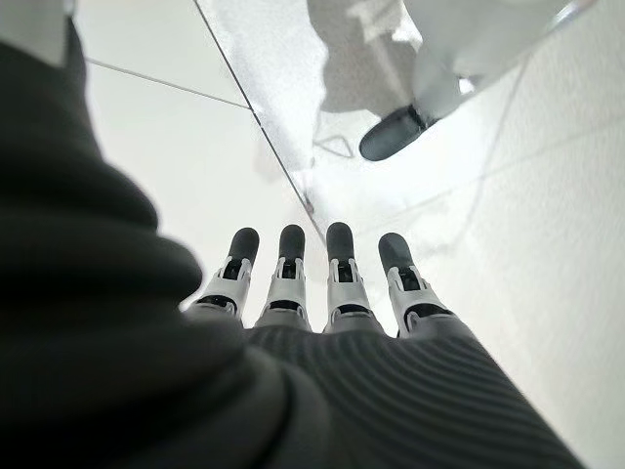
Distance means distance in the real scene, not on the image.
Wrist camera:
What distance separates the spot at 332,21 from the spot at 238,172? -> Roughly 0.348 meters.
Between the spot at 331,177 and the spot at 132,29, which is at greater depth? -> That would be the spot at 331,177.
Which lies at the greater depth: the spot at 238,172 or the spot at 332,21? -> The farther one is the spot at 332,21.
